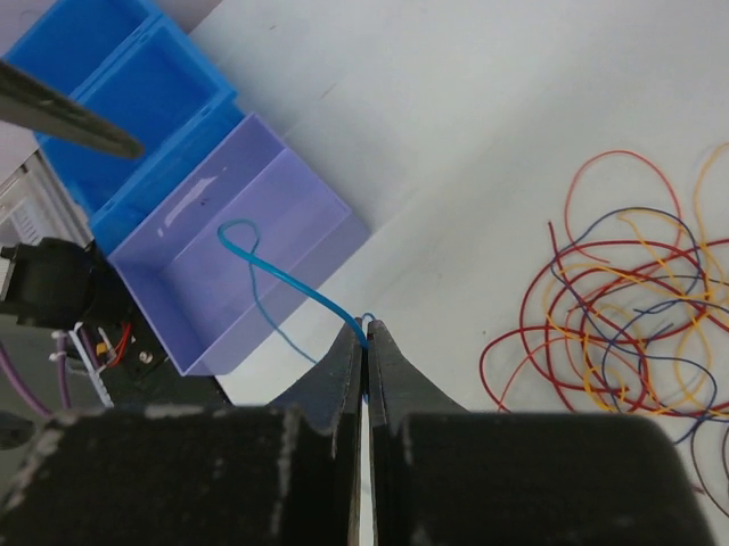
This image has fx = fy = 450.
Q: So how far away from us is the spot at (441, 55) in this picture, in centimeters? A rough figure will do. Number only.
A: 50
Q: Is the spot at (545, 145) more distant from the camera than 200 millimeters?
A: Yes.
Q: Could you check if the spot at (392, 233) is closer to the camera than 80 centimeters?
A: Yes.
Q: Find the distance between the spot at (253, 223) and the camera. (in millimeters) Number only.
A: 518
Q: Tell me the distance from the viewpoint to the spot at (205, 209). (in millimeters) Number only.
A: 514
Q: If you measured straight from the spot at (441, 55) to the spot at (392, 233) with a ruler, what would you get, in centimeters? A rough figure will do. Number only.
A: 22
